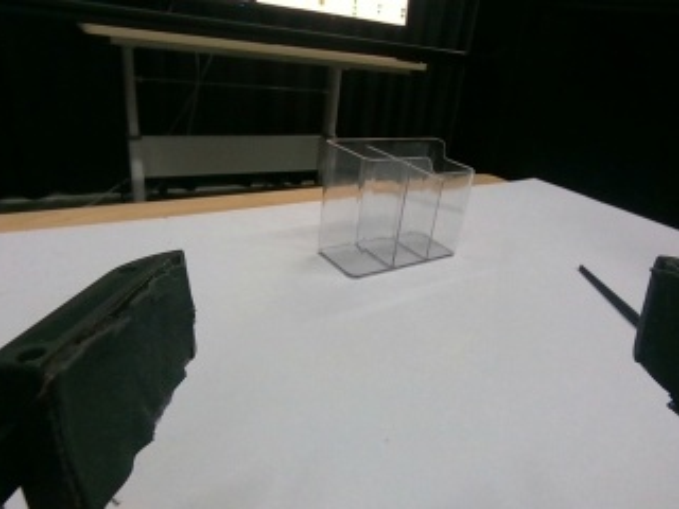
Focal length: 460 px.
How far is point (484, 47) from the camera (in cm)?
155.9
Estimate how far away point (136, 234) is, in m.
0.402
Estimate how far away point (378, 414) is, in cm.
24.9
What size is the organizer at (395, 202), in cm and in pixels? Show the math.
True size: about 13.2 cm
Edge pixels: (323, 207), (465, 207)
Size in pixels = 465 - 323 = 142 px
